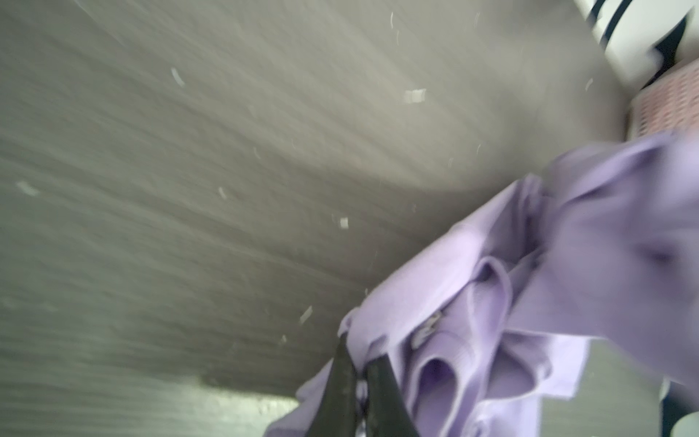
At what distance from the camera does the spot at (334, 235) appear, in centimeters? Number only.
15.9

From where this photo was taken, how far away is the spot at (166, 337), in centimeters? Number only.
11.5

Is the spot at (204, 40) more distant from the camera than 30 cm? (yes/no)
No.

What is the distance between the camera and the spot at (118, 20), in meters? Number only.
0.113

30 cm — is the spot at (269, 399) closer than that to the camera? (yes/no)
Yes.

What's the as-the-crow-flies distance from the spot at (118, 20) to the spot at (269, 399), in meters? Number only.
0.192

